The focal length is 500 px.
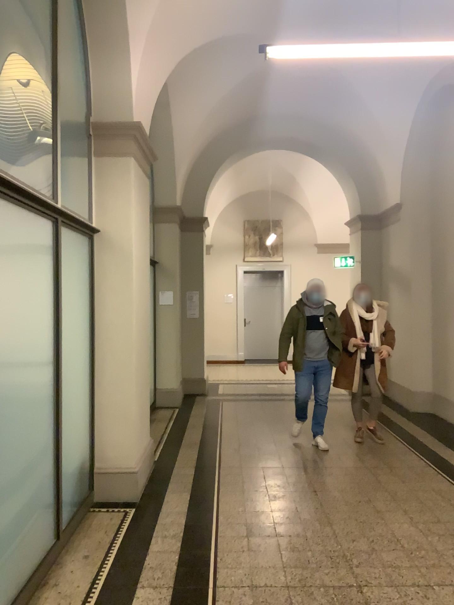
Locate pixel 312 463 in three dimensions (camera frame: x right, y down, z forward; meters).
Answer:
(0.83, 1.61, 4.83)

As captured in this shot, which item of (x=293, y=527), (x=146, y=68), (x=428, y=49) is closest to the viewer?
(x=428, y=49)

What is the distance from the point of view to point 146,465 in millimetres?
4445

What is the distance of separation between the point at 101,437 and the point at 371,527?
7.09 feet

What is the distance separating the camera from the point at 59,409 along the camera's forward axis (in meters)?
3.14

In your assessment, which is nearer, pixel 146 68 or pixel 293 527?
pixel 293 527

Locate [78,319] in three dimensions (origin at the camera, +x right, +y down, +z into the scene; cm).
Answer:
(-115, 18, 390)

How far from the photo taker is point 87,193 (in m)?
4.03

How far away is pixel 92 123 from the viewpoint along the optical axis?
13.4ft

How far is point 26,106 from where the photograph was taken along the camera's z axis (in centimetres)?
270

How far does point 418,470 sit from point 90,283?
3402 mm

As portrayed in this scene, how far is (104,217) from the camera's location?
4117mm

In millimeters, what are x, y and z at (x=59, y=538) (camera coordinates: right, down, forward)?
(-1097, 1597, 3305)

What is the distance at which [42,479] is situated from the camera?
2924mm

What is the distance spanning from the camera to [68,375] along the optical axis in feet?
11.9

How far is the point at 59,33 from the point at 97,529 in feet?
11.2

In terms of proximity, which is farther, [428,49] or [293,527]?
[293,527]

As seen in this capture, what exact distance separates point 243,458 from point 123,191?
2.81m

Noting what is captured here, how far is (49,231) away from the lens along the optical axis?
2996 millimetres

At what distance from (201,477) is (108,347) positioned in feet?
4.76

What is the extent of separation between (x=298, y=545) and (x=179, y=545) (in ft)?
2.50

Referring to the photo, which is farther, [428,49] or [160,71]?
[160,71]

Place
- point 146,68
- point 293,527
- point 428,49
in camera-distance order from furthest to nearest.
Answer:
point 146,68, point 293,527, point 428,49
